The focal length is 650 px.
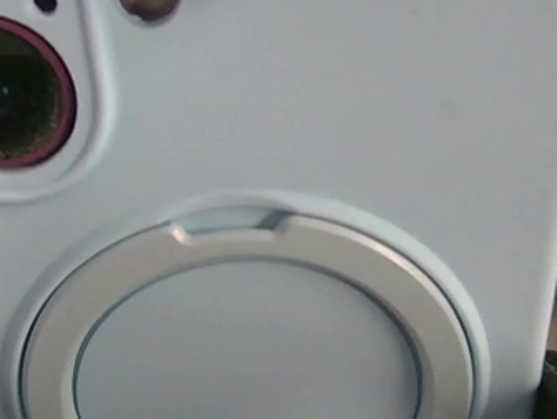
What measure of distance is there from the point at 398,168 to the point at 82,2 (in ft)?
0.116

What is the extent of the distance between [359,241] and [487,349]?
0.023m

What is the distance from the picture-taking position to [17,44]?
2.33 inches

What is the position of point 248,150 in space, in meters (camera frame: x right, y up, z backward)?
(-0.003, 0.006, -0.066)

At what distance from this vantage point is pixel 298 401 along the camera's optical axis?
0.272 feet

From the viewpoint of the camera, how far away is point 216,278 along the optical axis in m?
0.073

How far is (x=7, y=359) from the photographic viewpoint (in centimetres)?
7.6

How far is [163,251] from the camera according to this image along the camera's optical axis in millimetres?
70

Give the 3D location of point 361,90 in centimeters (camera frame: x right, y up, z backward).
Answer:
(0.8, 1.2, -6.4)

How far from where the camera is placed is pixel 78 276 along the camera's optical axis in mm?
71

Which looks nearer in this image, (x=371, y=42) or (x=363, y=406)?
(x=371, y=42)

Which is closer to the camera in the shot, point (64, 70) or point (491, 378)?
point (64, 70)

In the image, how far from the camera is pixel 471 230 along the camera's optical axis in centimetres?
7.2

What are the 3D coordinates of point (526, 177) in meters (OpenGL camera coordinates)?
(0.026, 0.003, -0.070)

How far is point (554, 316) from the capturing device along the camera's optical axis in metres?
0.375

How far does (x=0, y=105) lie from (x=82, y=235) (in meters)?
0.016

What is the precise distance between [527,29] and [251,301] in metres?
0.041

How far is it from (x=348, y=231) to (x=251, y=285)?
0.042ft

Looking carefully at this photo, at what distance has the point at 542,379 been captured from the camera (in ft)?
0.293

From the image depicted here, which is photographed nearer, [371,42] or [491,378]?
[371,42]
